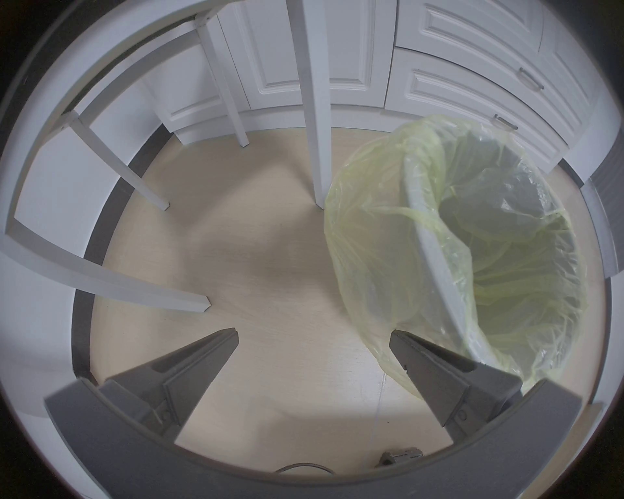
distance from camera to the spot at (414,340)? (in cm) 7.2
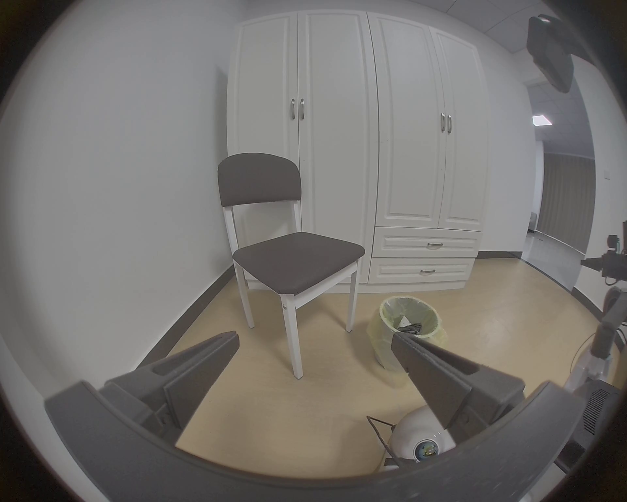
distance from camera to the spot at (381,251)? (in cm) 93.9
